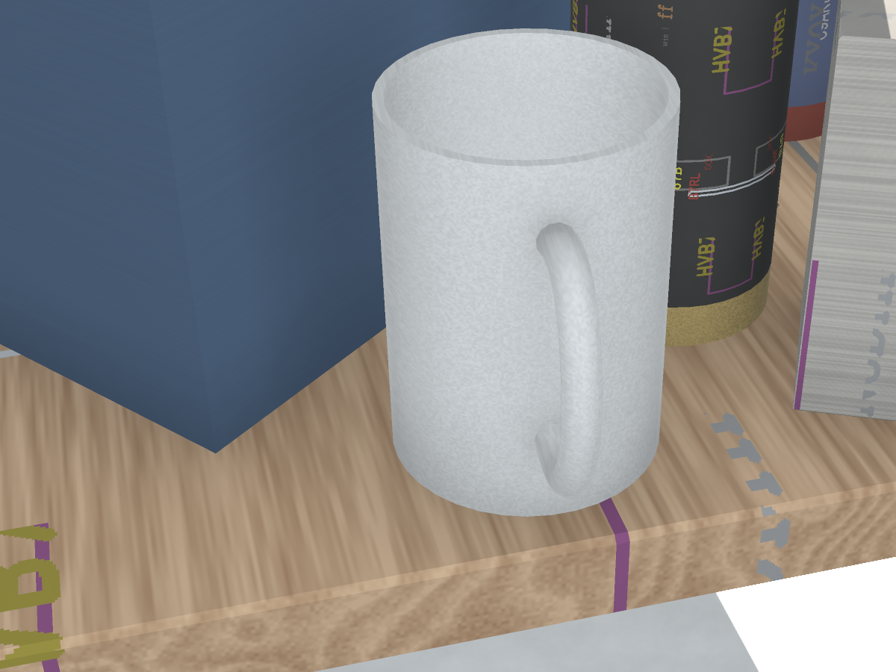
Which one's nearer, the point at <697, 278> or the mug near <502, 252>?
The mug near <502, 252>.
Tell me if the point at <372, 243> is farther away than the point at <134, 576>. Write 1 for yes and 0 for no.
1
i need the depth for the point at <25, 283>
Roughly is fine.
About 48 centimeters.
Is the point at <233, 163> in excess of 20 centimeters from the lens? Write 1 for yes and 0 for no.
1
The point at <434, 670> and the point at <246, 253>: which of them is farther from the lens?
The point at <434, 670>.
